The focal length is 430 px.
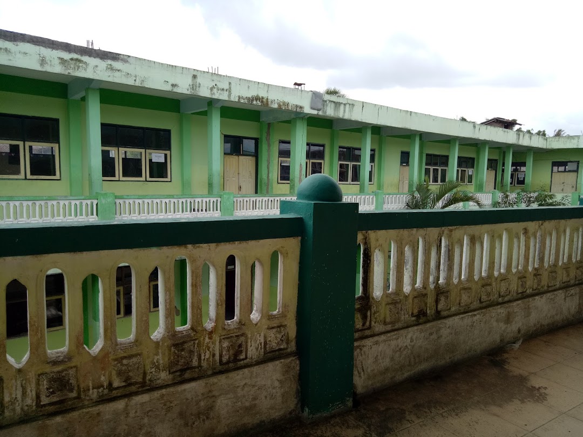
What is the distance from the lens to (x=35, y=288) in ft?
6.29

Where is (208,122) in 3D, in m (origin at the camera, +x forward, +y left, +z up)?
(12.16, 2.39, 2.76)

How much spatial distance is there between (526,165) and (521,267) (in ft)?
83.2

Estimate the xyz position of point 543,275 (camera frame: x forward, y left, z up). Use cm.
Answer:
(438, -259, -59)

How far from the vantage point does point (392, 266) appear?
323 cm

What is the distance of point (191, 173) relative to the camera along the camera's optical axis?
1335cm

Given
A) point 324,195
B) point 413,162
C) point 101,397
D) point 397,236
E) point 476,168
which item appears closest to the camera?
point 101,397

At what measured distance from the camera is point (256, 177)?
50.2 ft

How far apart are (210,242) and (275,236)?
0.42 metres

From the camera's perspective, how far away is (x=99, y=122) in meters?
10.1

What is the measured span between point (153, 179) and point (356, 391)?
10.8 m

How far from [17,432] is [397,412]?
220cm

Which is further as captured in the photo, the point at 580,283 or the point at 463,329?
the point at 580,283

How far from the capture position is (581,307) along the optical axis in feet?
16.0

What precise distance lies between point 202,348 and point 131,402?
0.44 m

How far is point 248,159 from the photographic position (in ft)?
49.2

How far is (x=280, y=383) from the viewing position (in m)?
2.68

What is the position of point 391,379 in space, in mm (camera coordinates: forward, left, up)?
(3236, -758, -1222)

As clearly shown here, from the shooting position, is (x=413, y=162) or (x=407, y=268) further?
(x=413, y=162)

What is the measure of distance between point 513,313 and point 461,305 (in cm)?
79

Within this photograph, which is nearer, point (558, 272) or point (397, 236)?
point (397, 236)

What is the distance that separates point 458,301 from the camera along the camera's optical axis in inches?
144

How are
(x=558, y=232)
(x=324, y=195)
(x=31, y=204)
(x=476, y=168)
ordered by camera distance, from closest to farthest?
(x=324, y=195) → (x=558, y=232) → (x=31, y=204) → (x=476, y=168)
